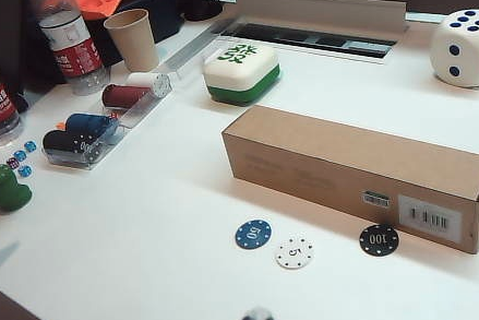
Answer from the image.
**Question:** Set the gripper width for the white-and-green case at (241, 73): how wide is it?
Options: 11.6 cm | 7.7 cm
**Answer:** 11.6 cm

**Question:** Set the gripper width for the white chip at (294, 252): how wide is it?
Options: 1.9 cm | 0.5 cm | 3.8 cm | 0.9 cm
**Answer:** 3.8 cm

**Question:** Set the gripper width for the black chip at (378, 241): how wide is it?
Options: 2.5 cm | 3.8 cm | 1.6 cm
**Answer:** 3.8 cm

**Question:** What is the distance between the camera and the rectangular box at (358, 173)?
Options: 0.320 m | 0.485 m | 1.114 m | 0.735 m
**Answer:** 0.485 m

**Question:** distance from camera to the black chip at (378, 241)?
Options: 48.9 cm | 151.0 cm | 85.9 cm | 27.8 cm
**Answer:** 48.9 cm

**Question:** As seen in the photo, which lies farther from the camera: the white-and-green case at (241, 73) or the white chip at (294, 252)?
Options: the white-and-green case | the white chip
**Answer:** the white-and-green case

